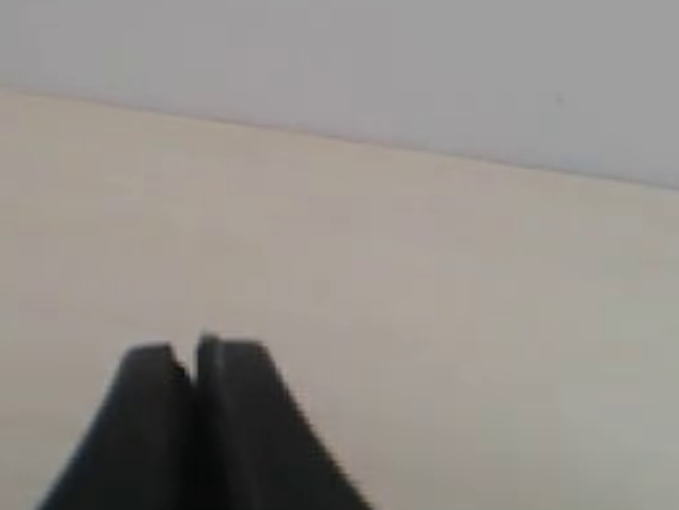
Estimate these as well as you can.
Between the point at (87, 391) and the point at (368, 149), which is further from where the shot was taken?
The point at (368, 149)

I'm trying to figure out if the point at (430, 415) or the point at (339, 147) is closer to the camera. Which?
The point at (430, 415)

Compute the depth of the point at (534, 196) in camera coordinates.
71.9 cm

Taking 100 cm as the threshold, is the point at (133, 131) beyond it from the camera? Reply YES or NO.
NO

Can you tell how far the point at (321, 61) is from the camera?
69.0 cm

